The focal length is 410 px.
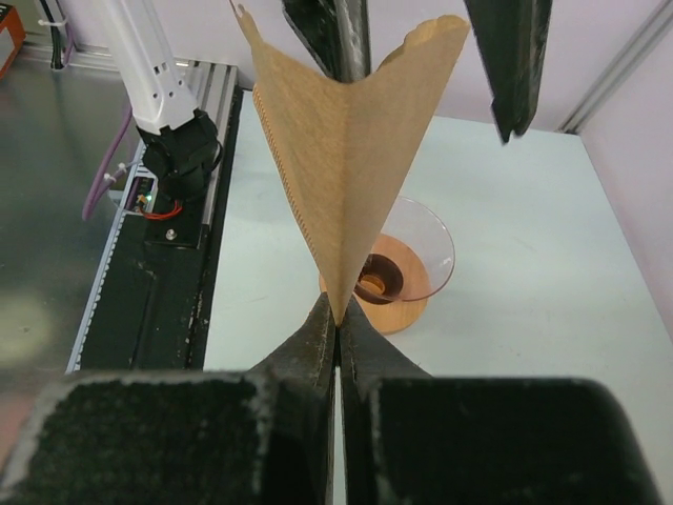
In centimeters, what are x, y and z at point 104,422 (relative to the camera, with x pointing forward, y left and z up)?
(3.2, 1.9, -1.3)

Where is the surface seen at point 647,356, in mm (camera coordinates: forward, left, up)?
(616, -464, -153)

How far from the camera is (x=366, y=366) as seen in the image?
8.3 centimetres

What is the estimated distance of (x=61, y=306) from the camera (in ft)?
1.652

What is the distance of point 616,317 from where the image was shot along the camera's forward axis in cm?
64.3

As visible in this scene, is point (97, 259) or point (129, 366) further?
point (97, 259)

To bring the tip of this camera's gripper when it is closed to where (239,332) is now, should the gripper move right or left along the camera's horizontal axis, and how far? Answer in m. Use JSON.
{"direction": "left", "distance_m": 0.129}

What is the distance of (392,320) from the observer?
1.363 ft

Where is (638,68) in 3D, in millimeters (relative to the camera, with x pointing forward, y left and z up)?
(750, -549, 343)

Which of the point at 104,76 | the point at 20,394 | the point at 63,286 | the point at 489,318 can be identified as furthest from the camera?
the point at 104,76

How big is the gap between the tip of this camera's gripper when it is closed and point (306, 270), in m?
0.443

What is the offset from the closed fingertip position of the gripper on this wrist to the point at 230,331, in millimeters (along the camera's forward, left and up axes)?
(376, 140, -82)

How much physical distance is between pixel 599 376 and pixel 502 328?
0.154m

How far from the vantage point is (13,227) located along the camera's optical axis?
0.547m

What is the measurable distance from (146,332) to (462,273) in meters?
0.451

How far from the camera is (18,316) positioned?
489mm

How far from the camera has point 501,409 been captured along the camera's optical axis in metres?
0.033

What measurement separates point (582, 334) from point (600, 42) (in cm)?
54.3

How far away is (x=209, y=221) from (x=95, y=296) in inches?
7.03

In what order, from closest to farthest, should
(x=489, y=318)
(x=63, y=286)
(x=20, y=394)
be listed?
1. (x=20, y=394)
2. (x=63, y=286)
3. (x=489, y=318)

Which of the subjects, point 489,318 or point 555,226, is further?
point 555,226

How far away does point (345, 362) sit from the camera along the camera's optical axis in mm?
88

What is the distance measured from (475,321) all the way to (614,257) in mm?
318

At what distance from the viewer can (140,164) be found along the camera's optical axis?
632 millimetres

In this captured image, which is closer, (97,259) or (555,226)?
(97,259)

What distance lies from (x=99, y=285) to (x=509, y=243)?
0.614 meters

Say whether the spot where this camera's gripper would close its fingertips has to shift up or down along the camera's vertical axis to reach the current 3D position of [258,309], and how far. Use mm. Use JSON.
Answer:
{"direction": "down", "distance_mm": 56}
